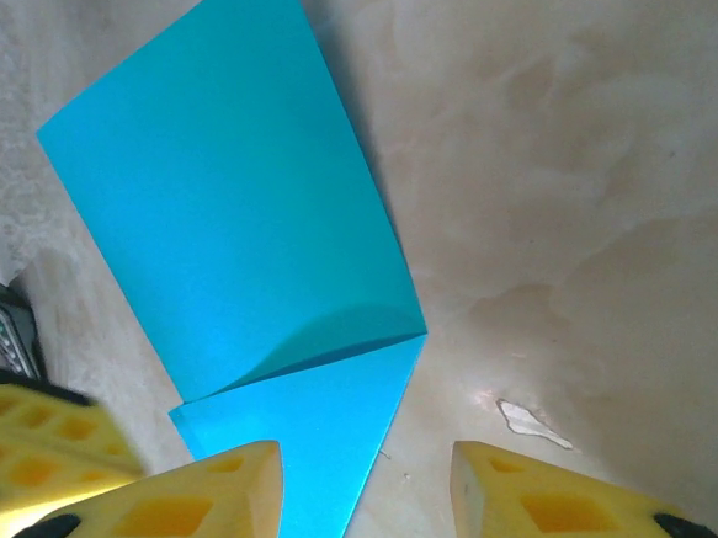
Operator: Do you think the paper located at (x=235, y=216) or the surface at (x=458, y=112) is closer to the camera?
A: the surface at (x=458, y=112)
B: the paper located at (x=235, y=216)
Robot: A
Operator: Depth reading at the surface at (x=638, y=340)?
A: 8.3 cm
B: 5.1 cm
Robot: A
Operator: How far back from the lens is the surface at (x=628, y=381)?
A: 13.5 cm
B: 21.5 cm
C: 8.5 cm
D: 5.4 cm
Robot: C
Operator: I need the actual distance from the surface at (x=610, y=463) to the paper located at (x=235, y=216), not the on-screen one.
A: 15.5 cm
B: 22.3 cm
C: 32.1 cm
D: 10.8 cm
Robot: D
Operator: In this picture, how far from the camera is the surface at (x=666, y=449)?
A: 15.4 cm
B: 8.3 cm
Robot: B
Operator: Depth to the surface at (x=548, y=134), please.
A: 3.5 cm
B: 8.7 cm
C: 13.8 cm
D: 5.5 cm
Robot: B
